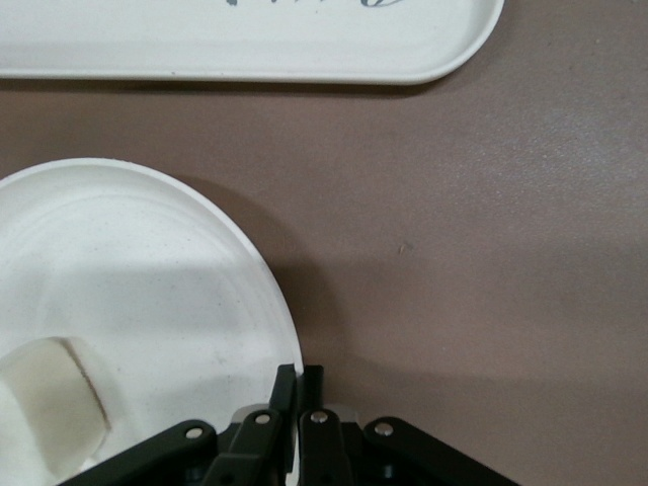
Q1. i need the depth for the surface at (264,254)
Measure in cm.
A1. Depth: 17.5 cm.

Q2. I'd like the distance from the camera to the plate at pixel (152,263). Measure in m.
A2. I'd say 0.180 m.

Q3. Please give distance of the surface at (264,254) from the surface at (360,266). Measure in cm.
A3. Just about 4.3 cm.

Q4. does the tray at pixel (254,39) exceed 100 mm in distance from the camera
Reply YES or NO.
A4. YES

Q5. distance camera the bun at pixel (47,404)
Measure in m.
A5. It's 0.167 m away.

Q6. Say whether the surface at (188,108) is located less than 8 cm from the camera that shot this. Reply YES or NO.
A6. NO

